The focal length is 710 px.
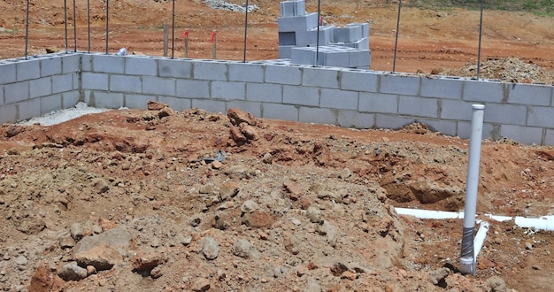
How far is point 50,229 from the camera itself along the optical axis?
636cm

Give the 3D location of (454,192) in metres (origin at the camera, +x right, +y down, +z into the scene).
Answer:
(2.01, 0.53, 8.08)

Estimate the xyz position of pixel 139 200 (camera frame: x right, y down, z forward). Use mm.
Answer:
(-1357, 537, 7027)

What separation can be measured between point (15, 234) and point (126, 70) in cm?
604

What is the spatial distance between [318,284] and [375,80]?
6.11 metres

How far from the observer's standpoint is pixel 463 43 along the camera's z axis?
2278 cm

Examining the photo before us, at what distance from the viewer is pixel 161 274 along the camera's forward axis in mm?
5121

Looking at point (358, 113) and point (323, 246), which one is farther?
point (358, 113)

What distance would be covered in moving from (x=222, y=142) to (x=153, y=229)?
145 inches

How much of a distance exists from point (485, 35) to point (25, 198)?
21.1m

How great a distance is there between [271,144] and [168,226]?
3.38m

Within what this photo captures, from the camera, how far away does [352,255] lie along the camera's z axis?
589 cm

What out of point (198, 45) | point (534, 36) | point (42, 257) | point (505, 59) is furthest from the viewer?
point (534, 36)

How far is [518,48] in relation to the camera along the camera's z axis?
2245cm

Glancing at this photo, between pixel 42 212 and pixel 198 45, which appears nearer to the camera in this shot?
pixel 42 212

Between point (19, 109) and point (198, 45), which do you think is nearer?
point (19, 109)

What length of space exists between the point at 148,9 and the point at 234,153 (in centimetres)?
1793

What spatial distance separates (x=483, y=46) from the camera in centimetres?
2252

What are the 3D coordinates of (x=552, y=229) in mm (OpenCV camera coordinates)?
(2782, 844, 7195)

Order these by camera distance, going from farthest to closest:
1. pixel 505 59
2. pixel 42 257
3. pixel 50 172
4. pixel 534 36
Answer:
pixel 534 36
pixel 505 59
pixel 50 172
pixel 42 257

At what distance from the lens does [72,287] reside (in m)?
5.11

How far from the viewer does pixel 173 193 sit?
7.34 metres

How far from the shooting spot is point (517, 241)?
700cm
